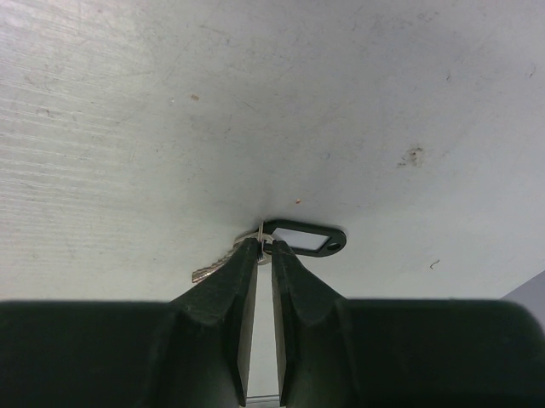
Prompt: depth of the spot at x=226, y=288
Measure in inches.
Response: 3.5 in.

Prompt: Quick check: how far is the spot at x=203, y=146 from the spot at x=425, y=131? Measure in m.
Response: Around 0.086 m.

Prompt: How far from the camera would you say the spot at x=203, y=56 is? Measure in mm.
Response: 95 mm from the camera.

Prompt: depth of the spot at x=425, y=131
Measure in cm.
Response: I'd say 13.1 cm.

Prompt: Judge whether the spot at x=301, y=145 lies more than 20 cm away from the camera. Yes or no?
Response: no

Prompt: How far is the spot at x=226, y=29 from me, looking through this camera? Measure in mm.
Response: Looks like 91 mm.

